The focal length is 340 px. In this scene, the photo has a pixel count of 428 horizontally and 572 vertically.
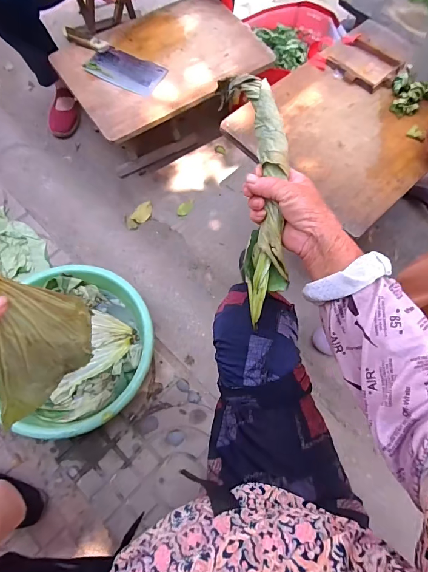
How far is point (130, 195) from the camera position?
104.5cm

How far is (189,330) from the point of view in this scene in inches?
32.18

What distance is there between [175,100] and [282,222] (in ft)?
1.992

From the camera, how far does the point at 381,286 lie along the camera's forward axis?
343 millimetres

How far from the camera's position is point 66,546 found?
25.39 inches

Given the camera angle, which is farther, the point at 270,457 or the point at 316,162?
the point at 316,162

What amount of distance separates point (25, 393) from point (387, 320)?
18.31 inches

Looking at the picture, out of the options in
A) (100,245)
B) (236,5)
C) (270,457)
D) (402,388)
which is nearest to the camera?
(402,388)

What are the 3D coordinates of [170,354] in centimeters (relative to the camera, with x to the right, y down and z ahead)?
(-10.3, 16.1, 79.9)

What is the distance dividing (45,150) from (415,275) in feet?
3.581

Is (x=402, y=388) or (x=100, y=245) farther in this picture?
(x=100, y=245)

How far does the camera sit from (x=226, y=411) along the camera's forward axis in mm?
463

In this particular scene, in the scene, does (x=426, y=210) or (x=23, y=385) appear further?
(x=426, y=210)

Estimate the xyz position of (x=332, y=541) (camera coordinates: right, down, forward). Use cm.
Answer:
(8.7, 18.6, 25.0)

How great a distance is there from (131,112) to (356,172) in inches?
21.32

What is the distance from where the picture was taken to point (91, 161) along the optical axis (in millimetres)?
1135

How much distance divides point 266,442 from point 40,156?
3.451 feet

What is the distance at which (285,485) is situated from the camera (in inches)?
15.66

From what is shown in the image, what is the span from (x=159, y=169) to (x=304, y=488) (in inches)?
38.28

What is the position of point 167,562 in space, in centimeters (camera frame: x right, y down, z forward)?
(-4.3, 25.3, 31.3)

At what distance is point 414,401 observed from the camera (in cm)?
31.4

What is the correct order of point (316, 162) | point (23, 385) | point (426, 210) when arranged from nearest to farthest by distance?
point (23, 385) < point (316, 162) < point (426, 210)

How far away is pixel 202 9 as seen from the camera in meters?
0.953
